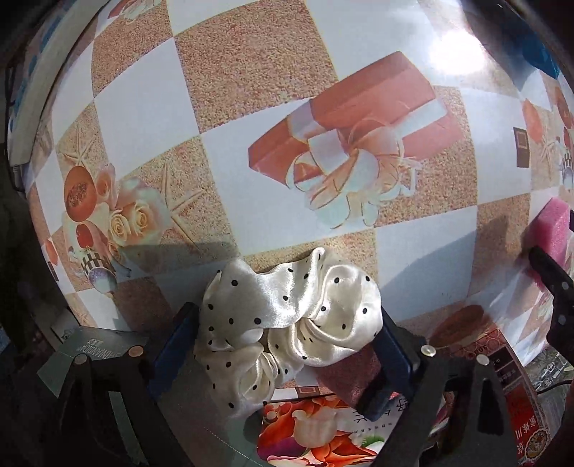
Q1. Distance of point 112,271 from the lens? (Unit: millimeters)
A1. Approximately 128 mm.

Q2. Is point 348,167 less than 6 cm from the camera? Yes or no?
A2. No.

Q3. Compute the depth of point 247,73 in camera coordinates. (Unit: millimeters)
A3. About 74 mm from the camera.

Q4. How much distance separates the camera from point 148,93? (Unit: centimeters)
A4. Estimated at 7.8 cm.

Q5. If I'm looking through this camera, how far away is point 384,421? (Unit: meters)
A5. Close to 0.109 m.

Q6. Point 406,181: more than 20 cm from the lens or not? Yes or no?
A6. No.

